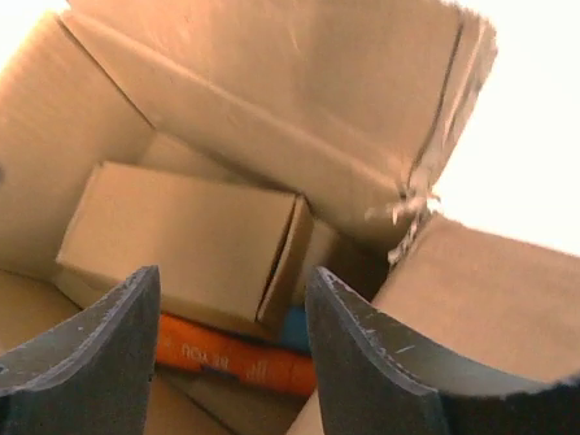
Compute the real length of the box at (227, 243).
(1) 7.3 inches
(2) 13.4 inches
(1)

Teleop here, how wide is the box at (227, 243) so I can set the jaws?
(1) 4.0 inches
(2) 1.9 inches
(1)

Give me the depth of the box at (227, 243).
(1) 29.6 inches
(2) 60.0 inches
(3) 7.2 inches
(4) 14.7 inches
(4)

